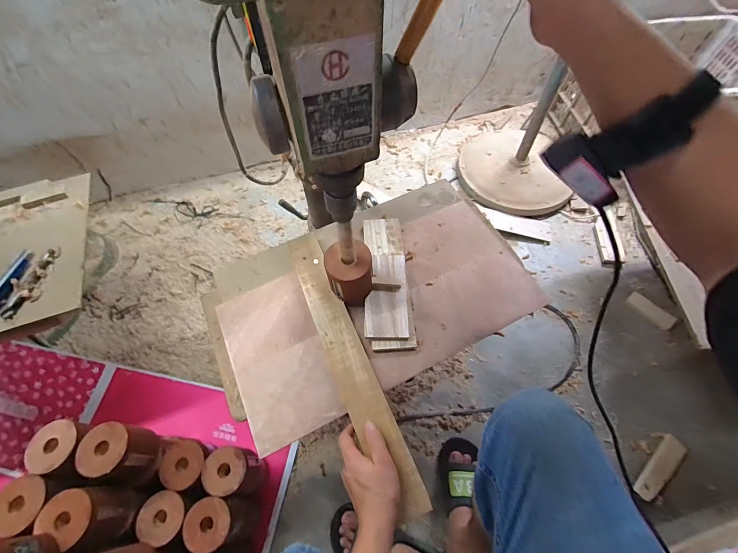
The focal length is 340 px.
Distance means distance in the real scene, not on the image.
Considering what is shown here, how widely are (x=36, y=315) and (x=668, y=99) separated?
2.975 ft

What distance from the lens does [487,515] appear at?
0.458 m

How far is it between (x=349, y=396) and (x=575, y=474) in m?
0.304

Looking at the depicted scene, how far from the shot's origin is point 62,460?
0.537m

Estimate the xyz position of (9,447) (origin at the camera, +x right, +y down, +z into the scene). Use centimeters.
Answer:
(-86.2, 40.8, 80.4)

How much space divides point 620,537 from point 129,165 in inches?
56.93

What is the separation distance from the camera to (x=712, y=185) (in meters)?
0.236

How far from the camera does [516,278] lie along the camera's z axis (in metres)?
0.634

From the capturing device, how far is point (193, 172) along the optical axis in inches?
47.17

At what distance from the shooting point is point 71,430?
55.2 cm

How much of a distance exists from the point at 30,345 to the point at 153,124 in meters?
0.691

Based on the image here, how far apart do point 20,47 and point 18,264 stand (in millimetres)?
550

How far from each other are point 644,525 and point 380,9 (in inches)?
22.59

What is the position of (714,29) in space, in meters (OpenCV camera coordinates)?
(1.140, -0.815, 1.105)

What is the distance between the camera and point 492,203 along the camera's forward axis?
1.130 m

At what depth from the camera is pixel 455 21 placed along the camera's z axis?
3.333ft

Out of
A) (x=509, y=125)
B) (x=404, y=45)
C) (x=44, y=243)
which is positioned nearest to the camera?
(x=404, y=45)

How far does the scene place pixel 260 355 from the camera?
57.7 cm

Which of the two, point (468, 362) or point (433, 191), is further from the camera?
point (468, 362)

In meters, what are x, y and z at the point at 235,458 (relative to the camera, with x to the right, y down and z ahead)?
(-0.244, 0.332, 0.619)

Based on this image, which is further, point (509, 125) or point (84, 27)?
point (509, 125)

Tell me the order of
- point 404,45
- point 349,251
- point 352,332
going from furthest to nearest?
point 352,332
point 349,251
point 404,45

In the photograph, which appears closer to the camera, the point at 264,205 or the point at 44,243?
the point at 44,243
